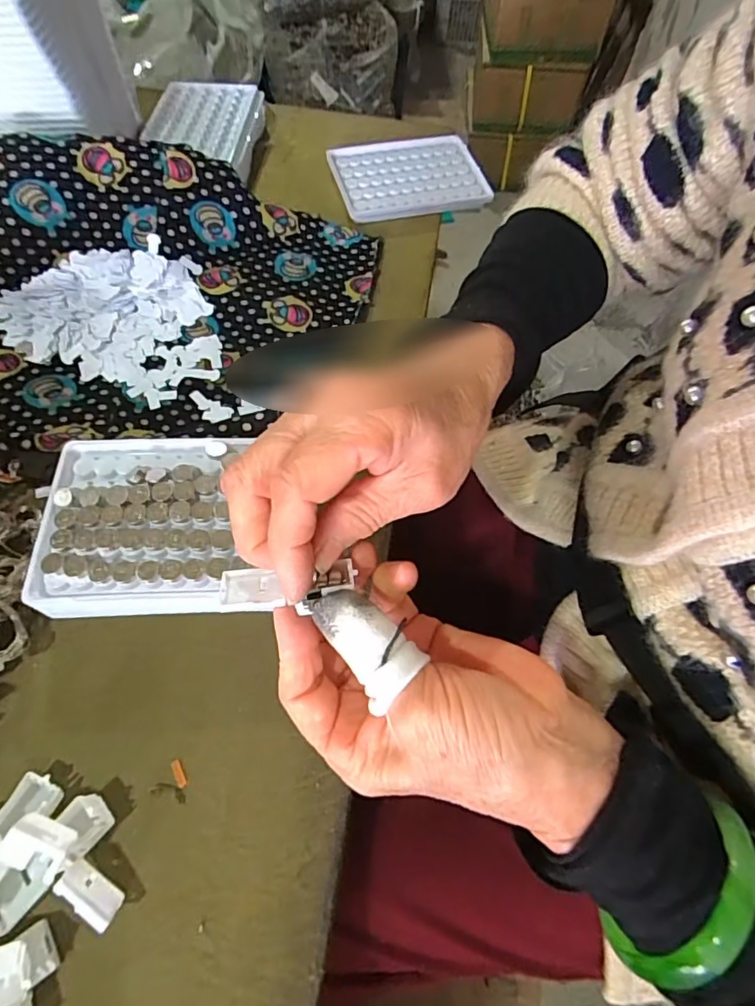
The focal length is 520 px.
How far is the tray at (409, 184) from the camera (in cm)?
47.2
